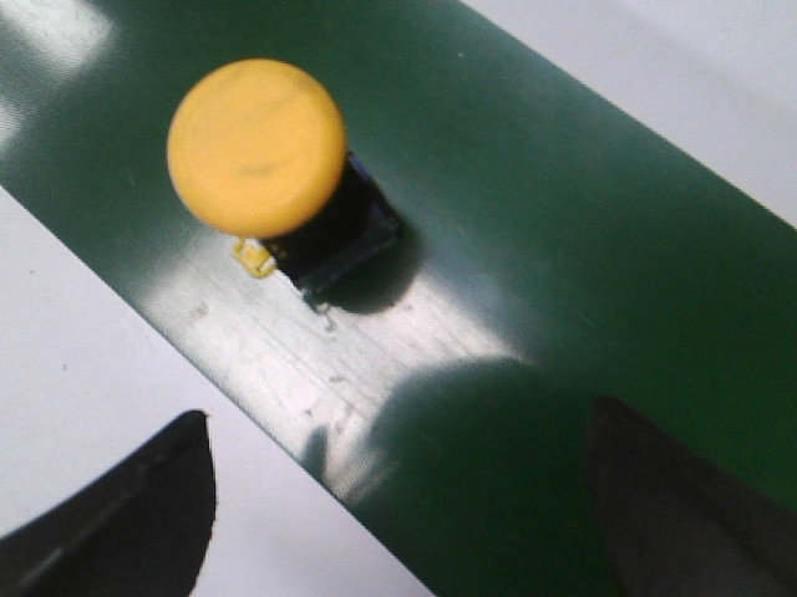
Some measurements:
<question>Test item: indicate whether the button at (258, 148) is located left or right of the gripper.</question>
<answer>Easy: left.</answer>
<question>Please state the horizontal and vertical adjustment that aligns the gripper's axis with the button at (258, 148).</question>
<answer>Shift 2.7 cm left and 5.5 cm up.</answer>
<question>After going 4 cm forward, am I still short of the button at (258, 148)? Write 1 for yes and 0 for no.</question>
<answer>0</answer>
